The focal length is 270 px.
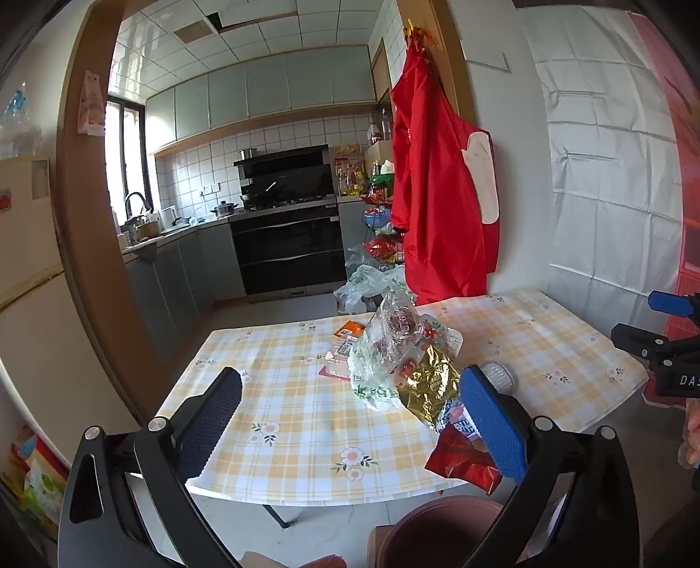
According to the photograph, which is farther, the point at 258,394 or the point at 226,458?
the point at 258,394

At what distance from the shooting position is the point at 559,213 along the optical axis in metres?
0.740

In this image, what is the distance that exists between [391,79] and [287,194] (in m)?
1.415

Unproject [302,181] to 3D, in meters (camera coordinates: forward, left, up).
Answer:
(2.371, 0.436, 1.027)

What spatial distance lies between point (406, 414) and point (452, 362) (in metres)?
0.131

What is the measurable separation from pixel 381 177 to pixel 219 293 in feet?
5.580

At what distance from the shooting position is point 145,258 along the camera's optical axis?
126.1cm

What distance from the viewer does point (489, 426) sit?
0.082 m

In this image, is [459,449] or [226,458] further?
[226,458]

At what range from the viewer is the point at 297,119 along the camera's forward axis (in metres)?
2.196

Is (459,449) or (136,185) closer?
(459,449)

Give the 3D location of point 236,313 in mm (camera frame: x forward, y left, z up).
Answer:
(2124, 935, -194)

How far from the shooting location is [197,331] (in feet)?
6.057

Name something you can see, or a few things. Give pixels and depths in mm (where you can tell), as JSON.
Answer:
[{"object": "table", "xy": [280, 437], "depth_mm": 439}, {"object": "clear plastic bag", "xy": [392, 337]}]

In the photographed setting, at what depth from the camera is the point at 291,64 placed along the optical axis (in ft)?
5.729

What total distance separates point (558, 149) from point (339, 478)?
1.148 m

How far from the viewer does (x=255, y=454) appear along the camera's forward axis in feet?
1.315

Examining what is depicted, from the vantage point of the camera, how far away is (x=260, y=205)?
87.74 inches
